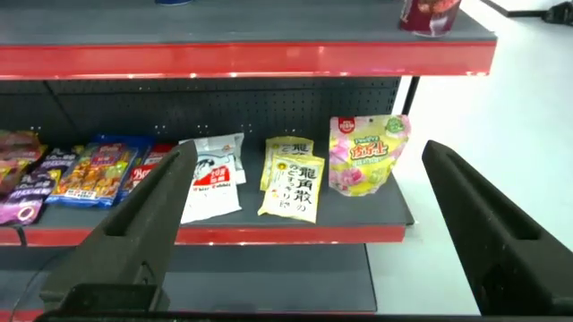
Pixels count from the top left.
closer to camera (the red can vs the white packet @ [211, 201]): The red can
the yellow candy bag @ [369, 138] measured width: 6.2 inches
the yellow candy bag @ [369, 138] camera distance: 24.9 inches
